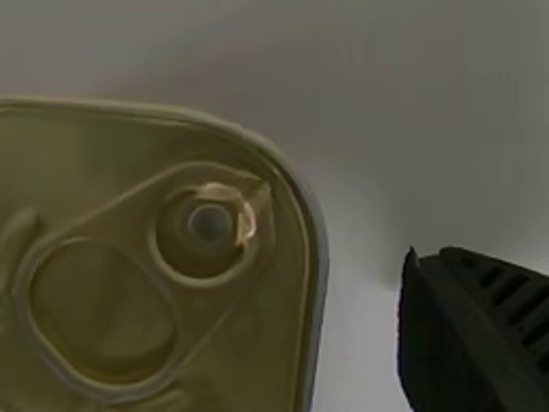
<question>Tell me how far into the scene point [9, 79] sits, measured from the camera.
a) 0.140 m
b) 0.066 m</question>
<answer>a</answer>
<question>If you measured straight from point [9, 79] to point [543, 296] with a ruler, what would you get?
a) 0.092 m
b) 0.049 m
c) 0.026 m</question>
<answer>a</answer>
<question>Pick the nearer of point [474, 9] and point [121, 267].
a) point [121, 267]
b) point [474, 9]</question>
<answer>a</answer>
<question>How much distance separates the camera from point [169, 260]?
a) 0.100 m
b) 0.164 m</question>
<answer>a</answer>
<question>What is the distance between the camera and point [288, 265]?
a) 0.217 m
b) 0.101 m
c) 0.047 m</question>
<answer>b</answer>
